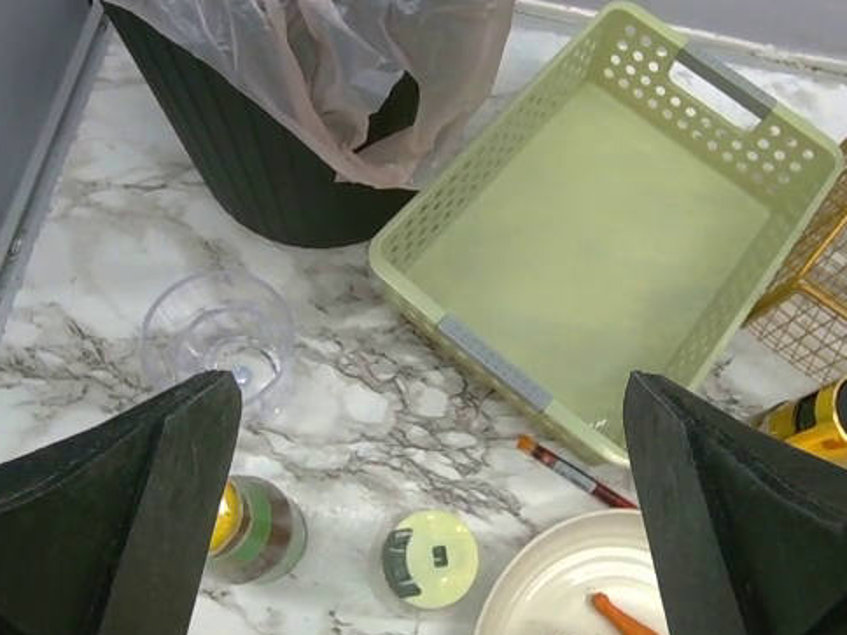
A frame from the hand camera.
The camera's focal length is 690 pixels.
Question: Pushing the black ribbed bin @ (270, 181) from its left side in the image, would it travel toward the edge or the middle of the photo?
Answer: the middle

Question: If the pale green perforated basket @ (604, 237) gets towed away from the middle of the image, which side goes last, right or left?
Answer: left

